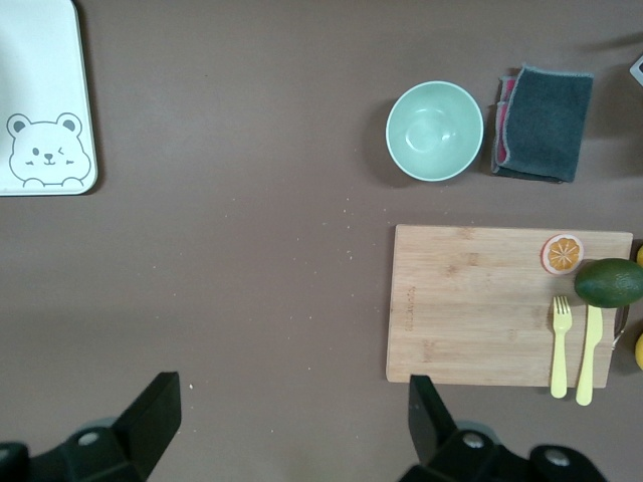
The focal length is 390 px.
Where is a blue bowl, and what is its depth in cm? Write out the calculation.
Location: (434, 126)
Endpoints: (434, 81), (434, 181)
Size in the image = 181 - 81 = 100 px
Real size ≈ 12.1 cm
Distance from the camera = focal length × real size / size in the image = 390 × 12.1 / 100 = 47.2 cm
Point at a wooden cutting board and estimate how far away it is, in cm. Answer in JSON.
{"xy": [469, 323], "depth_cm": 56.6}
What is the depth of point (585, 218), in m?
0.55
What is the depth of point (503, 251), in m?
0.55
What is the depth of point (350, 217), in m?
0.56
